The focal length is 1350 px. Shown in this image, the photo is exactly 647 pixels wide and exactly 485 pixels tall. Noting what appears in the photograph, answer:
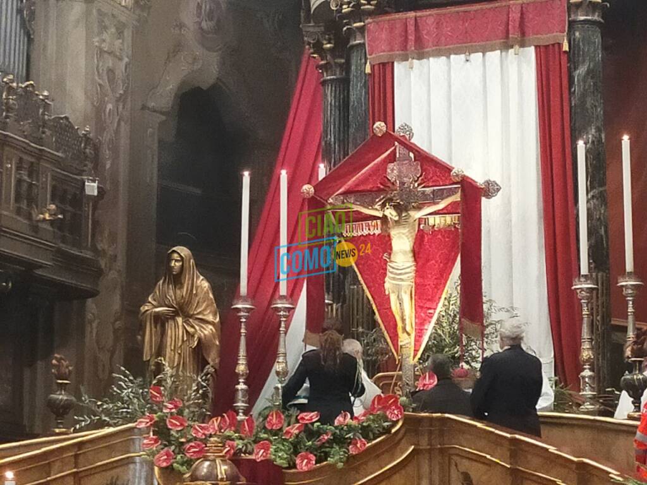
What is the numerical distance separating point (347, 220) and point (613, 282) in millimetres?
3159

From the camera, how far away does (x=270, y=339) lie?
12.2 metres

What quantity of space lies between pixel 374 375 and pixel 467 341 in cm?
117

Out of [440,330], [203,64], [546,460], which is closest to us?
[546,460]

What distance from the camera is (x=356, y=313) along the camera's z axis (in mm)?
11133

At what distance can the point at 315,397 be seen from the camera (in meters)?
8.02

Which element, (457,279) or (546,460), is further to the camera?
(457,279)

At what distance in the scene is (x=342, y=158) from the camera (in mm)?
11695

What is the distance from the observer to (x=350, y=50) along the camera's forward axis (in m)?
11.8

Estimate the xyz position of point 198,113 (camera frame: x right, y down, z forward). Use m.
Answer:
(-1.28, -1.33, 13.81)

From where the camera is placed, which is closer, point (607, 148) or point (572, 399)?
point (572, 399)

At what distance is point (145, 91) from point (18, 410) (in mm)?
3435

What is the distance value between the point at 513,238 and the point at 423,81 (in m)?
1.62

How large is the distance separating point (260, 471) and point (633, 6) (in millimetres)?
6759

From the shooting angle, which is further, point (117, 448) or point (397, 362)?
point (397, 362)

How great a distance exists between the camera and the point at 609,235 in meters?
11.9

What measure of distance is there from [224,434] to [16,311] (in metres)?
4.54

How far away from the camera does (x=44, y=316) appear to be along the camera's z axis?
1187cm

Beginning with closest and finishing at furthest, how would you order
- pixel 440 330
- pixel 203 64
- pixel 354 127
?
pixel 440 330, pixel 354 127, pixel 203 64

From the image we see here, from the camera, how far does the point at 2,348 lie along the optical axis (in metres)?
11.4

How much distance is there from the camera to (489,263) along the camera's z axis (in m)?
10.9

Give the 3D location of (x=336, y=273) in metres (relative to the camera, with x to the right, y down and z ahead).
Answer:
(0.11, 0.26, 11.45)

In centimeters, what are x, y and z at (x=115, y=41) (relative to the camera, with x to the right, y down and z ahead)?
(-198, -191, 1284)
